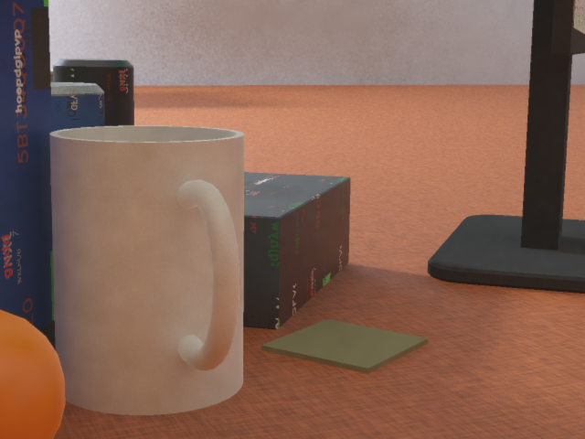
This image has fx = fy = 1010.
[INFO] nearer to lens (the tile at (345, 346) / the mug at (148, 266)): mug
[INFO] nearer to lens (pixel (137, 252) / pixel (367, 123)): pixel (137, 252)
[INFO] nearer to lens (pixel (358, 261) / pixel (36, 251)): pixel (36, 251)
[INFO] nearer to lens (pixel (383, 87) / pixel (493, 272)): pixel (493, 272)
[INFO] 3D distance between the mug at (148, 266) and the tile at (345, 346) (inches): 5.3
